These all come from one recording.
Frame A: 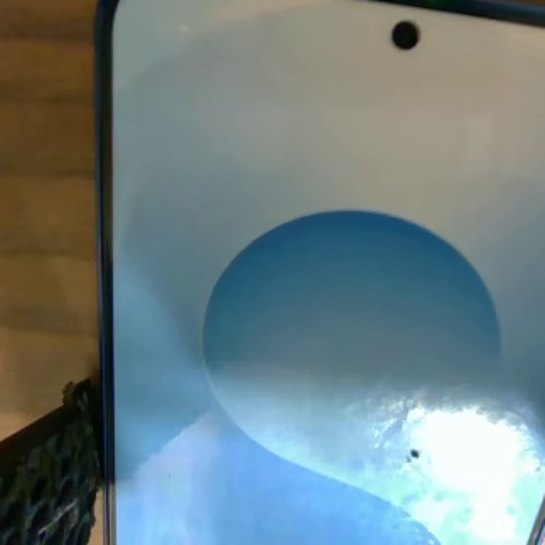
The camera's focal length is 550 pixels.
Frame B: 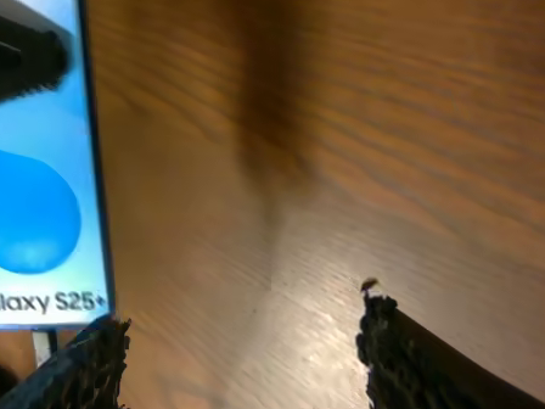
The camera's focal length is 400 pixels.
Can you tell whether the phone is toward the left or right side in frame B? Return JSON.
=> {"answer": "left"}
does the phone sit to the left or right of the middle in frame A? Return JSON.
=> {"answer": "right"}
